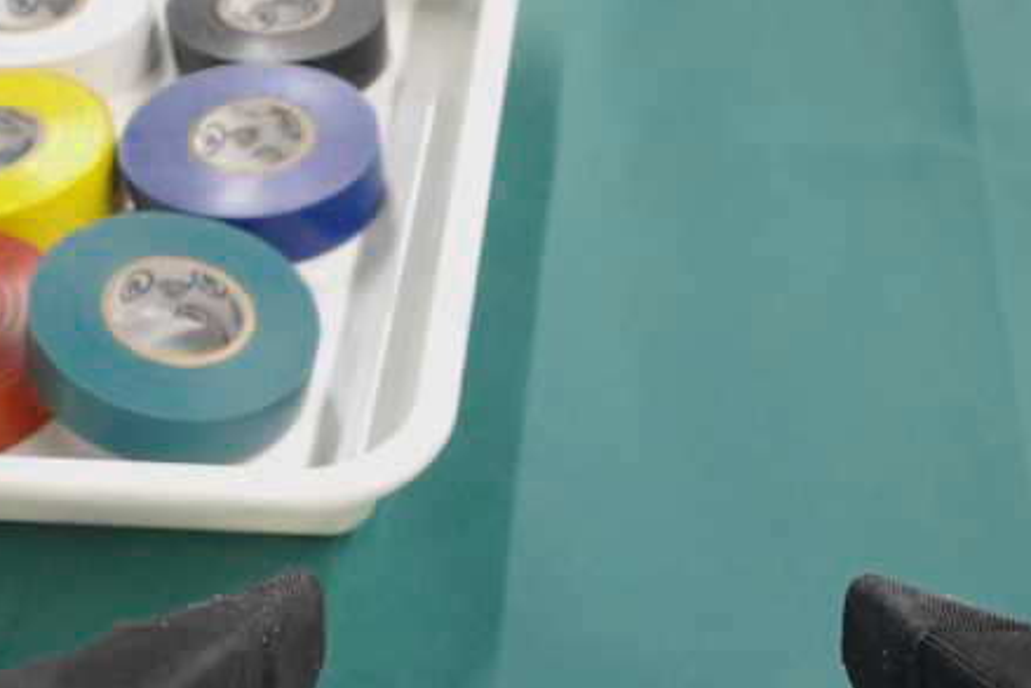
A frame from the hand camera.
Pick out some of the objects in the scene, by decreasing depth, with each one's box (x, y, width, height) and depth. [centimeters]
1. blue tape roll: [120, 63, 265, 198]; 43.5 cm
2. blue tape roll: [31, 214, 288, 249]; 38.7 cm

